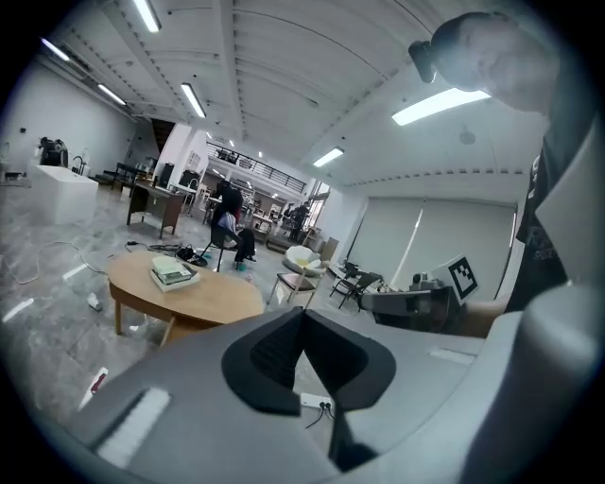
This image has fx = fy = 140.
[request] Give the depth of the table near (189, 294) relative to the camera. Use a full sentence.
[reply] The table near (189, 294) has a depth from the camera of 2.2 ft.
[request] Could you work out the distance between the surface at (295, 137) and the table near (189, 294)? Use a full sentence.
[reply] The straight-line distance between the surface at (295, 137) and the table near (189, 294) is 12.1 ft.
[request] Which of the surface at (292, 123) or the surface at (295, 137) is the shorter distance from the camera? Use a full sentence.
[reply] Looking at the surface at (292, 123) and the surface at (295, 137), the camera sits closer to the surface at (292, 123).
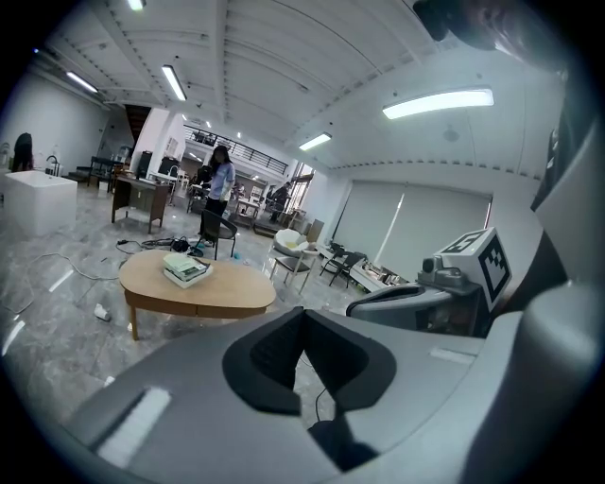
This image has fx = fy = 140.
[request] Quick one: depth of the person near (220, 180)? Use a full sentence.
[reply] The person near (220, 180) has a depth from the camera of 6.4 ft.
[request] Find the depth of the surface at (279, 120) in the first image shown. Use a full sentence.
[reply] In camera coordinates, the surface at (279, 120) in the first image shown has a depth of 8.3 ft.
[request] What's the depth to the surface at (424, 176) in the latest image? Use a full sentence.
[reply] The depth of the surface at (424, 176) in the latest image is 7.4 ft.
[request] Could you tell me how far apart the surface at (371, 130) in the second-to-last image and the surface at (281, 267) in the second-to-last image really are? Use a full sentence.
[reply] The vector from the surface at (371, 130) in the second-to-last image to the surface at (281, 267) in the second-to-last image has a length of 10.5 ft.
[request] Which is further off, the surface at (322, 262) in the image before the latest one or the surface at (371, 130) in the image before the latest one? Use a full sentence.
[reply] Of the surface at (322, 262) in the image before the latest one and the surface at (371, 130) in the image before the latest one, the more remote from the camera is the surface at (322, 262) in the image before the latest one.
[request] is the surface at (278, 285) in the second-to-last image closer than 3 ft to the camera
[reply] no
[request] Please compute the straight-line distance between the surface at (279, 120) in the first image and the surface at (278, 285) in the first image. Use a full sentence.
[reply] The surface at (279, 120) in the first image and the surface at (278, 285) in the first image are 10.9 ft apart.
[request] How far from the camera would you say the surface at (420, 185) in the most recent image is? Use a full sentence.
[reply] The surface at (420, 185) in the most recent image sits 8.2 ft from the camera.
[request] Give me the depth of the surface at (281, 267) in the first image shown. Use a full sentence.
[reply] The surface at (281, 267) in the first image shown has a depth from the camera of 10.5 ft.
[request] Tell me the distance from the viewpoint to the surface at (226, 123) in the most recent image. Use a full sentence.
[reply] The camera is separated from the surface at (226, 123) in the most recent image by 10.2 ft.
